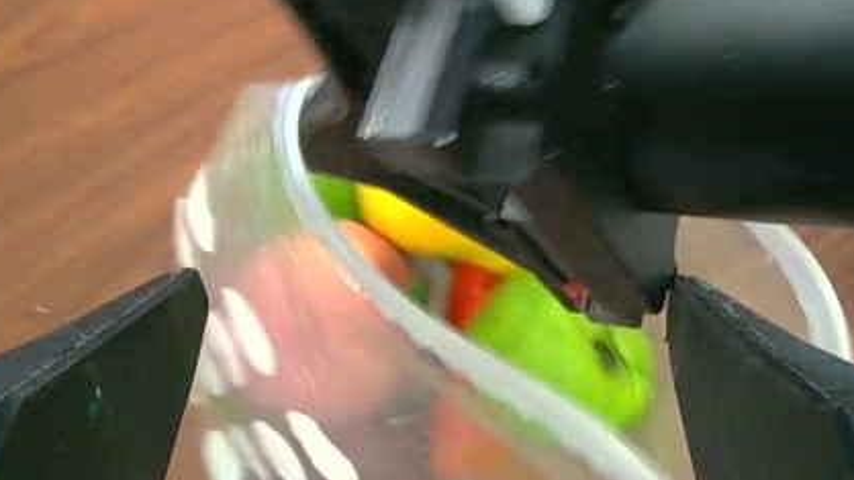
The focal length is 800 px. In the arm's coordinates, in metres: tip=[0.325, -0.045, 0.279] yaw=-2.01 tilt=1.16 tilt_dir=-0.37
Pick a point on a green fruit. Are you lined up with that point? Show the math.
Green fruit: at (568, 346)
Where the gripper would land if lowered straight down: (522, 373)
Gap right in the picture ~ 0.025 m
Gap up in the picture ~ 0.002 m
Picture right, in the arm's axes = (cos(yaw), sin(yaw)) = (cos(-2.01), sin(-2.01)) = (-0.425, -0.905)
Picture up, in the arm's axes = (-sin(yaw), cos(yaw)) = (0.905, -0.425)
Move = gap right * picture right + gap up * picture up = 0.025 * (-0.425, -0.905) + 0.002 * (0.905, -0.425) = (-0.009, -0.023) m
Goal = tip + move = (0.325, -0.045) + (-0.009, -0.023) = (0.316, -0.068) m
Length of the move = sqrt((-0.009)**2 + (-0.023)**2) = 0.025 m
Lined up (within 0.02 m)? 0.025 >= 0.02, so no
